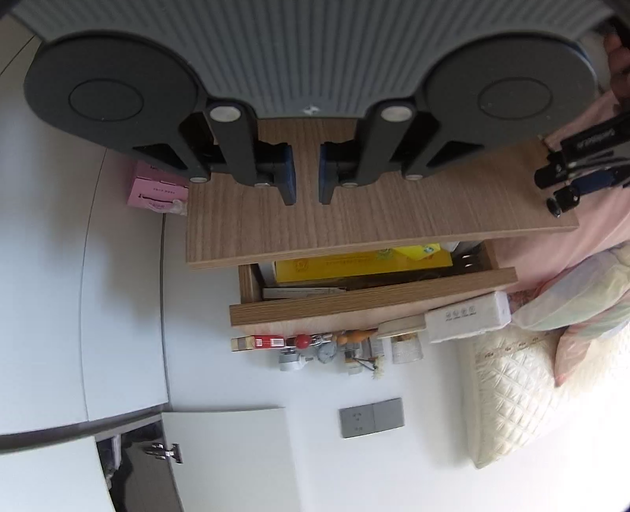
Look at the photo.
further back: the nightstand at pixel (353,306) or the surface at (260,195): nightstand at pixel (353,306)
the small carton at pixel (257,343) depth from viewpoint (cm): 43.8
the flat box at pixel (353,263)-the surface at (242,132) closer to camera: surface at (242,132)
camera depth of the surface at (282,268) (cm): 42.0
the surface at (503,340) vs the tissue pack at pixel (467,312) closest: tissue pack at pixel (467,312)
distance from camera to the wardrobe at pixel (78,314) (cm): 39.4
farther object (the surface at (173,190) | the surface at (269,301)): surface at (173,190)
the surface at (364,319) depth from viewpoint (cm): 44.5
